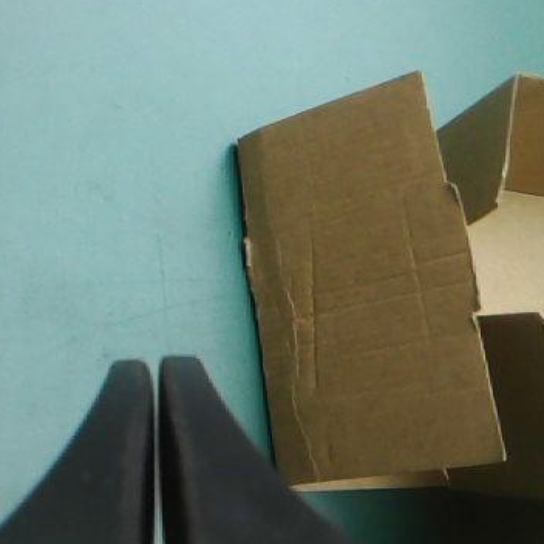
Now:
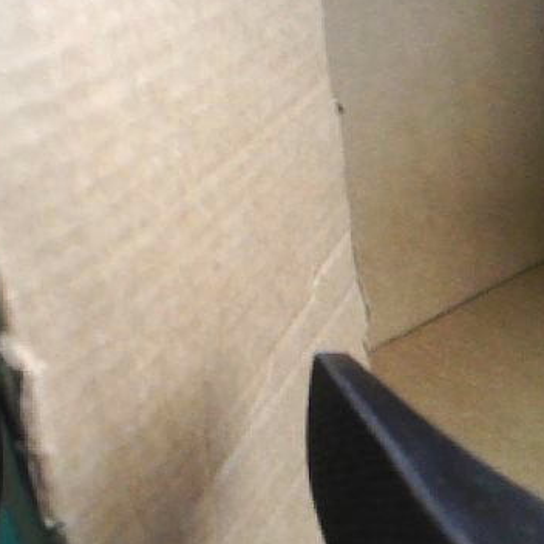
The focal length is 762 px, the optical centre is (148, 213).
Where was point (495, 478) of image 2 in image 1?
on the gripper
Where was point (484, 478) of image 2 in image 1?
on the gripper
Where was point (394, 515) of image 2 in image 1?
on the gripper
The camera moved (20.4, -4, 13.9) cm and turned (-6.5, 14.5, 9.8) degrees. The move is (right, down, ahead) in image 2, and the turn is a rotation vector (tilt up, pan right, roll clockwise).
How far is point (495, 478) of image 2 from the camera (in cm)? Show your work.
Same point in image 1: it moves with the camera, so can't triangulate
Depth ≈ 8.2 cm
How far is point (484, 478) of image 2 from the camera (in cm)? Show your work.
Same point in image 1: it moves with the camera, so can't triangulate
Depth ≈ 8.2 cm
